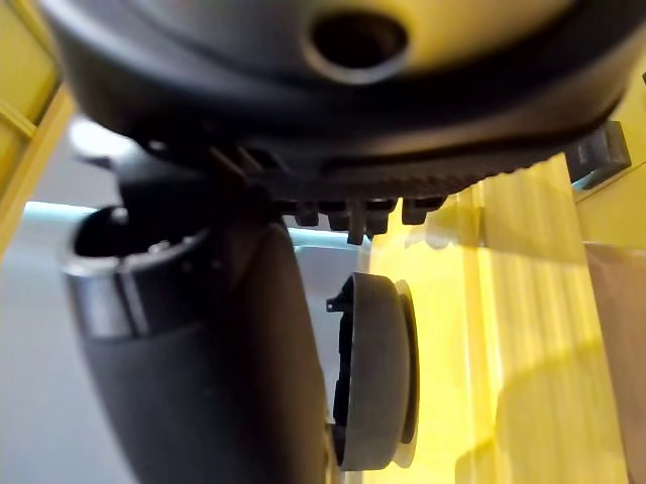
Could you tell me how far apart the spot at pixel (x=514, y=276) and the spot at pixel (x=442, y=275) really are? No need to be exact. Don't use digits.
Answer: three centimetres
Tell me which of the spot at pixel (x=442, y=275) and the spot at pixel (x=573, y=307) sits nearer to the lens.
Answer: the spot at pixel (x=573, y=307)
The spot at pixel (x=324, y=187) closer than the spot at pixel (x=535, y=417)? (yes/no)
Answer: yes
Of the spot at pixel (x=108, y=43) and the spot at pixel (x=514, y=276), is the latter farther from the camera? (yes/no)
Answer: yes
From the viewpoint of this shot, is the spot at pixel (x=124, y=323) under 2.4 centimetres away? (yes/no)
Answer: no
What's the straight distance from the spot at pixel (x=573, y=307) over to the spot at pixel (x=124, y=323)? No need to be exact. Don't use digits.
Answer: fourteen centimetres
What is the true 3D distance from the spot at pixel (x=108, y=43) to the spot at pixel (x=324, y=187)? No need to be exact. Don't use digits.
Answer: four centimetres
